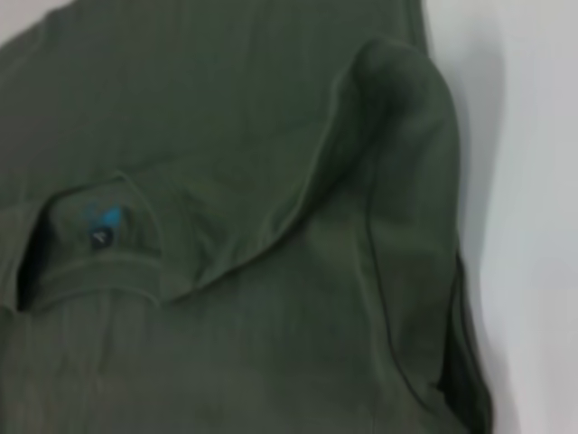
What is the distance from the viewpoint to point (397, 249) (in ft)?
0.896

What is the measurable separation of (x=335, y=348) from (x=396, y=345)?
3.2cm

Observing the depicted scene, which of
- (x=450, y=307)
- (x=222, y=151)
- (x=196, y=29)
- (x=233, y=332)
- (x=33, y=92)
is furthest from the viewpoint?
(x=33, y=92)

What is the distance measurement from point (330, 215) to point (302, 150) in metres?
0.050

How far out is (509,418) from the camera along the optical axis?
231mm

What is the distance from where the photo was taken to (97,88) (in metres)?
0.453

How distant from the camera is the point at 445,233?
0.259 meters

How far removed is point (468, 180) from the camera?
269 mm

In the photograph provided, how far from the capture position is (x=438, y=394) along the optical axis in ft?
0.811

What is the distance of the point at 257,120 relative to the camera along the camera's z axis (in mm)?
352

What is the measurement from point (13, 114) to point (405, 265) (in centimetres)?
41.6

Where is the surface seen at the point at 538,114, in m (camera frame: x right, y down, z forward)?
(0.115, -0.049, 0.260)

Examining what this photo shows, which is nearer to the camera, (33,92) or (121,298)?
(121,298)

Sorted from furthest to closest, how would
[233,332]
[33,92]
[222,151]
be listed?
1. [33,92]
2. [222,151]
3. [233,332]

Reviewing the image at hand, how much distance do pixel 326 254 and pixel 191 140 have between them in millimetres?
146

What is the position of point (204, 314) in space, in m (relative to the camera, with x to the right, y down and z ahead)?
(-0.054, 0.057, 0.332)

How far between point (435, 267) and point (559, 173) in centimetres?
6.9

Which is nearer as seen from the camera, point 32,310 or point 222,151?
point 222,151

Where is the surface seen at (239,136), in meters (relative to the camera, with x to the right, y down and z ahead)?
(-0.036, -0.054, 0.356)

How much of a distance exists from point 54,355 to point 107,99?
201 millimetres

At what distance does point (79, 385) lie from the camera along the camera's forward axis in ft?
1.214

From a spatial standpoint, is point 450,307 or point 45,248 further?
point 45,248

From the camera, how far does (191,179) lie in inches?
14.54
